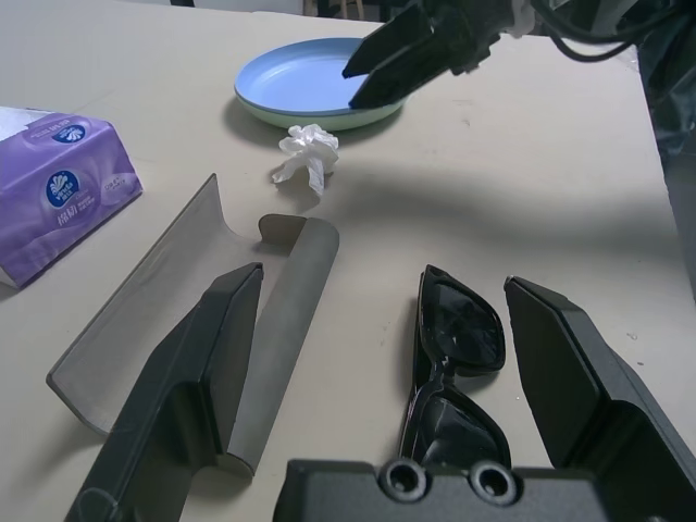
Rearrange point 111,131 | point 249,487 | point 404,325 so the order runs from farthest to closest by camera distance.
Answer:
point 111,131 > point 404,325 > point 249,487

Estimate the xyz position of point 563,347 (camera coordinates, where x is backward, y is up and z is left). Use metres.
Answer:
(-0.093, -0.018, -0.047)

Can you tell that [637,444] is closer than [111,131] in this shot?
Yes

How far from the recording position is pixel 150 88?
522 mm

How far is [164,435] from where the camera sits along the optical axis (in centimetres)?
7.4

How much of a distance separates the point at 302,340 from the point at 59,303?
0.168m

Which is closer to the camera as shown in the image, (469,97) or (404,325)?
(404,325)

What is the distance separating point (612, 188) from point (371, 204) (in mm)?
205

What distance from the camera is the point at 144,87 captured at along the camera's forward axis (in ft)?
1.723

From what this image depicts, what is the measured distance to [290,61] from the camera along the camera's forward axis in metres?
0.527

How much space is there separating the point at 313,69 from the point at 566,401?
513mm

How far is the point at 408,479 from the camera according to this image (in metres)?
0.059

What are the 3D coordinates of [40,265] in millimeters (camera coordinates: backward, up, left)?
(-295, -2, 212)

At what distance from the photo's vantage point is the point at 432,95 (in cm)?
48.9

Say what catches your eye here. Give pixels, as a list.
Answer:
- black sunglasses (457, 375)

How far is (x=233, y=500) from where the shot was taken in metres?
0.195

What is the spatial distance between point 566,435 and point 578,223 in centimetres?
28.0

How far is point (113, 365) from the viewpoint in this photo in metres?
0.219
